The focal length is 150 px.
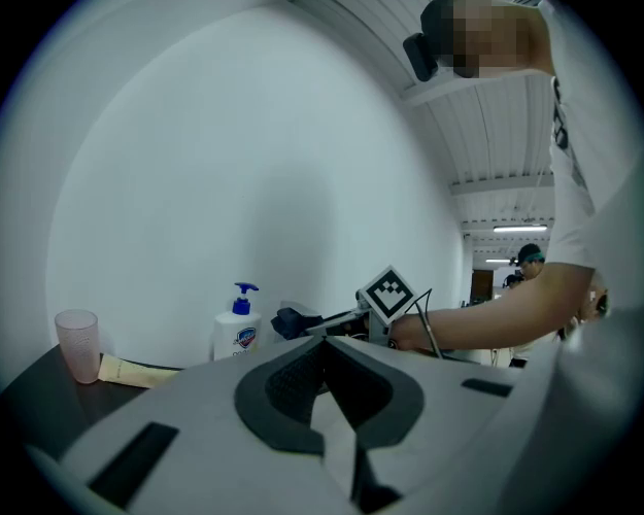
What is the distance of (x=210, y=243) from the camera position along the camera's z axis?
10.78 inches

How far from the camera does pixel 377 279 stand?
0.736 ft

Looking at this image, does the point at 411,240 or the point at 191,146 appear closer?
the point at 191,146

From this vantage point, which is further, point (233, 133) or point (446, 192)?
point (446, 192)

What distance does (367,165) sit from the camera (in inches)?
22.66

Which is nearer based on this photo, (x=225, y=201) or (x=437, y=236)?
(x=225, y=201)

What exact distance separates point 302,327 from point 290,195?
0.310 metres

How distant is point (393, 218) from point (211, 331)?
2.561 feet

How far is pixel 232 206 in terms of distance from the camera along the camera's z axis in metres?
0.297

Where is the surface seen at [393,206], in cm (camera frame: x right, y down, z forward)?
(34.2, -24.5, 69.1)

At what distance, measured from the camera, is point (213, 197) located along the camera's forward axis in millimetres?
272

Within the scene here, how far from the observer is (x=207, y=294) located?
0.269 m

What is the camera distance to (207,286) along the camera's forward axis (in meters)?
0.270

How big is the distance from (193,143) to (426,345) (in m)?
0.592

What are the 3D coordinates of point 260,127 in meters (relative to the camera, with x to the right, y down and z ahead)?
(-0.159, -0.338, 0.315)

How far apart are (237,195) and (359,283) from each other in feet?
1.501

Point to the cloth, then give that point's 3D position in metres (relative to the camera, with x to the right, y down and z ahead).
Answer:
(290,321), at (-0.056, 0.115, 0.261)

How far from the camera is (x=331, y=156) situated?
0.459 m
